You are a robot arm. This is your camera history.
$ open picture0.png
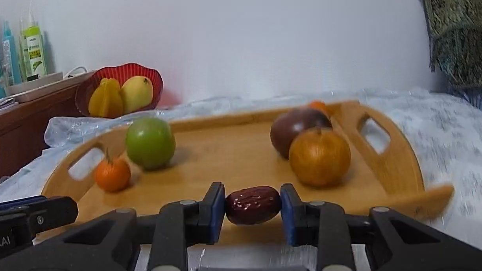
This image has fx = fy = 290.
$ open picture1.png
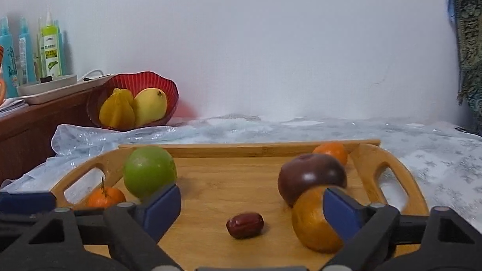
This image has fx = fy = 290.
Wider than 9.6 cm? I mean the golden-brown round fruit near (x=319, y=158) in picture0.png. no
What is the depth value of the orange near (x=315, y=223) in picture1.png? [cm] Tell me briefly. Somewhere near 20 cm.
